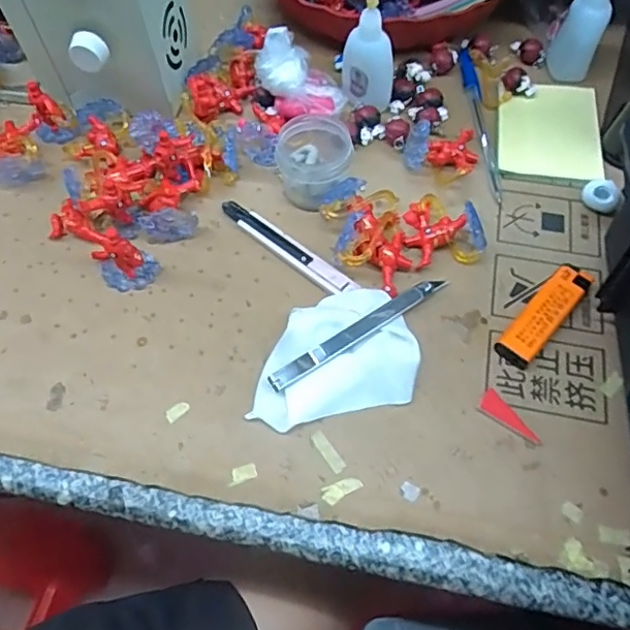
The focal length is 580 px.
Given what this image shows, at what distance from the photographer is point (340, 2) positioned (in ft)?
1.639

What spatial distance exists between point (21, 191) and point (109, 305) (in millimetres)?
139

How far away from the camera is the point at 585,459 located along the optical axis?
0.329 m

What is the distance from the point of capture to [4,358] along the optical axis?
0.374 meters

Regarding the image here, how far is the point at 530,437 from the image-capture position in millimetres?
335

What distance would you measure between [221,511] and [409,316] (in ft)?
0.545

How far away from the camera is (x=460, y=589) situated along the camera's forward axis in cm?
31.1

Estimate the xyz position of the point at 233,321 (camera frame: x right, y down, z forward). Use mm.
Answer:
(-53, 4, 380)

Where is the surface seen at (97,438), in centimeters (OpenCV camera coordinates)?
(-12.8, 7.3, 34.1)

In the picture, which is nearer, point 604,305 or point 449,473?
point 449,473

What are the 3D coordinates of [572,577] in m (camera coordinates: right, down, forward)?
(0.136, 0.139, 0.309)

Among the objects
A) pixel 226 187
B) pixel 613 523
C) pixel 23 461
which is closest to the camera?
pixel 613 523

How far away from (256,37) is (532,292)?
323mm

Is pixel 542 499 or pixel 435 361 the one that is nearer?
pixel 542 499

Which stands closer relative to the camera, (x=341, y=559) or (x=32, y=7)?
(x=341, y=559)

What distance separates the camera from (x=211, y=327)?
1.239 feet

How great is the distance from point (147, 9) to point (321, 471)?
336mm

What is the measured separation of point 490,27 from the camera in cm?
52.6

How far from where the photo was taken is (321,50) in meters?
0.531

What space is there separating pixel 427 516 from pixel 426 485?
0.016 meters

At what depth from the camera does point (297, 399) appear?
34.4cm

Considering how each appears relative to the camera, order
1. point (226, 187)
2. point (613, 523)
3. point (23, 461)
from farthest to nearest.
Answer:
point (226, 187) → point (23, 461) → point (613, 523)

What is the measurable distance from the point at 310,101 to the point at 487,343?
232 mm
